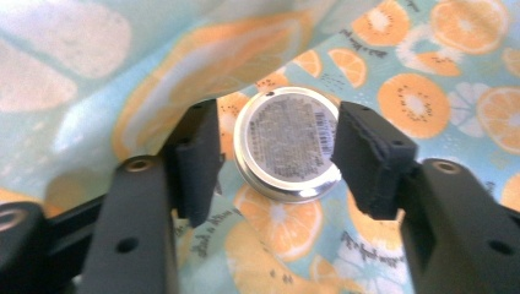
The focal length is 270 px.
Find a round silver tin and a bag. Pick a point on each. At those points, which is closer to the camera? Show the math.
Round silver tin: at (286, 141), depth ≈ 14.9 cm
Bag: at (417, 104), depth ≈ 18.0 cm
Depths: 14.9 < 18.0
Answer: round silver tin
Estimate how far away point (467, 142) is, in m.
0.171
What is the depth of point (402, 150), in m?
0.077
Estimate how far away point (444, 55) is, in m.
0.191
